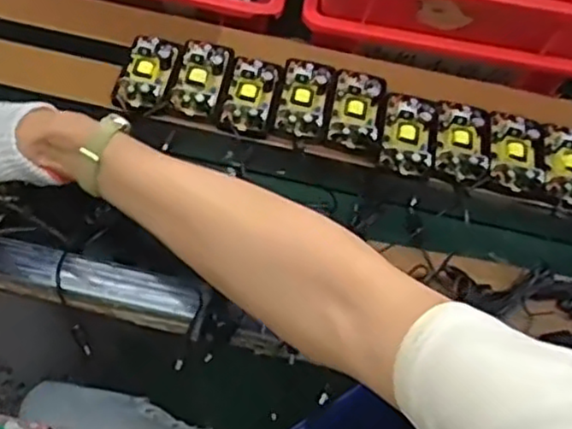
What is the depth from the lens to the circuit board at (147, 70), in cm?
62.8
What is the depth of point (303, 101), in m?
0.619
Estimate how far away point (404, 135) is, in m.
0.600
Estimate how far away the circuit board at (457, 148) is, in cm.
61.1
